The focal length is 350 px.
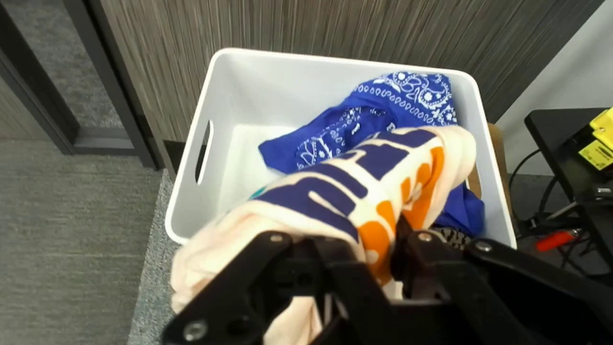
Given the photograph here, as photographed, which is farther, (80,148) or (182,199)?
(80,148)

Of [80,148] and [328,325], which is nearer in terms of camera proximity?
[328,325]

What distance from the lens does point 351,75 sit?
1.734ft

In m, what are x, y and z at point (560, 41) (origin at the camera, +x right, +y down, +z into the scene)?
(0.515, -0.271, 0.717)

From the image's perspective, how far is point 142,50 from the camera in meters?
0.784

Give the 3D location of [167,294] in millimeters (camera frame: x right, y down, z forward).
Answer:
(-408, 349, 1021)

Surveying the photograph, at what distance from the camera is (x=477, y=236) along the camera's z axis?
437mm

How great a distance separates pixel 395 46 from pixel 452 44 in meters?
0.116

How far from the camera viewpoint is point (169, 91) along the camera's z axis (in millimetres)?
888

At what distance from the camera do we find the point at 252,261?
109 millimetres

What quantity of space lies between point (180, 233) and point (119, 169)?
0.999 meters

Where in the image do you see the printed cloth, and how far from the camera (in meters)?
(326, 191), 0.136 meters

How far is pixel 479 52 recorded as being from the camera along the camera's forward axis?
744 millimetres

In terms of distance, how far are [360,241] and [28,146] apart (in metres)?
1.472

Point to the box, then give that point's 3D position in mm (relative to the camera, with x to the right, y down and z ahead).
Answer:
(282, 86), at (-40, -140, 556)

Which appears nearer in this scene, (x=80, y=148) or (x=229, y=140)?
(x=229, y=140)

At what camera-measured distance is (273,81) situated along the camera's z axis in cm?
54.8

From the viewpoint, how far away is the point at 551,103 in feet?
3.452

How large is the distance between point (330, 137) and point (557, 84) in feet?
2.803
